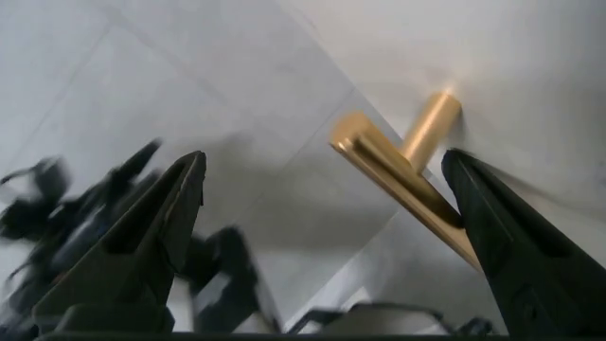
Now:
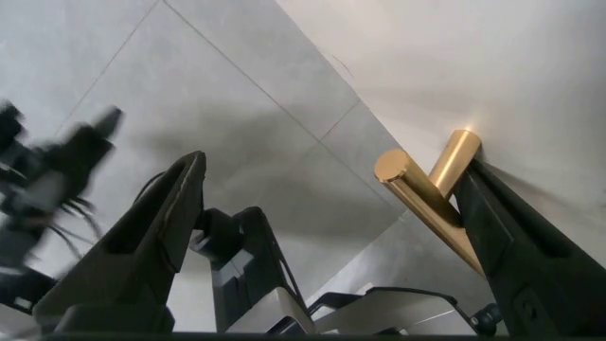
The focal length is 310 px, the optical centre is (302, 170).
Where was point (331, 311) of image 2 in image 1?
[318, 328]
